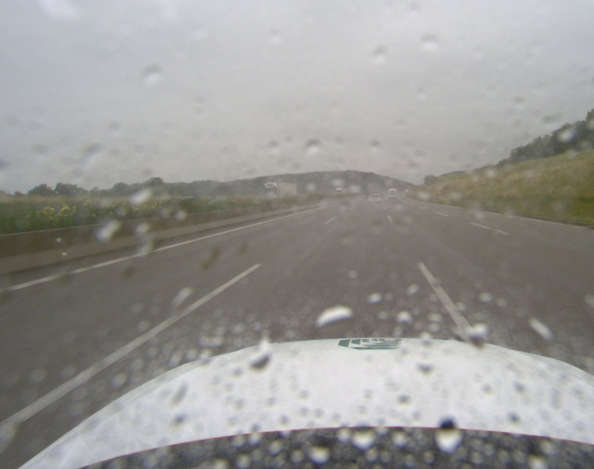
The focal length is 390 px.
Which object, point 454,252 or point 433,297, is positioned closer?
point 433,297

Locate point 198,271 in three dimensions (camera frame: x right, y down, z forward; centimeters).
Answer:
(-194, 71, 867)

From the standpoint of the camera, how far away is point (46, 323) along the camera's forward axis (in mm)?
5713

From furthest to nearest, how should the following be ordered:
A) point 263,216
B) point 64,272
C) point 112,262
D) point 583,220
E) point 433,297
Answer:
point 263,216, point 583,220, point 112,262, point 64,272, point 433,297

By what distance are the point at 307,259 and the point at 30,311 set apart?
16.4 feet

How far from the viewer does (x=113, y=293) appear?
7365 mm

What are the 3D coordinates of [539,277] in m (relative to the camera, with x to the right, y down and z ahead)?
(4.29, 0.77, 6.33)

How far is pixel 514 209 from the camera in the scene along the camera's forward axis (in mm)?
26289

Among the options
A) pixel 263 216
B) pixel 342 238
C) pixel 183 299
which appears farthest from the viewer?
pixel 263 216

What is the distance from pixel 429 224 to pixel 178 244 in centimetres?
1110

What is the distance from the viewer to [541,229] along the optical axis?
1388 centimetres

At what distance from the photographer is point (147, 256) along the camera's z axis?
11398mm

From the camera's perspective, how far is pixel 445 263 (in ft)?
27.0

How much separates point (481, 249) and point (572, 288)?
4329 millimetres

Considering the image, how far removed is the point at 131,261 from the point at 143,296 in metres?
4.12

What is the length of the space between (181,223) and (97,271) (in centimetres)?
690

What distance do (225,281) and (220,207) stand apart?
1459 centimetres

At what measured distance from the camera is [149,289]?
23.7 feet

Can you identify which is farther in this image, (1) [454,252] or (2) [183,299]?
(1) [454,252]

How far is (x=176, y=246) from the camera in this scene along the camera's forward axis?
44.0 ft

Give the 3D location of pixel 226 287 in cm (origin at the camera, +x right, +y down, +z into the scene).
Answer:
(-112, 86, 700)

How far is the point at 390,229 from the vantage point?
16395mm
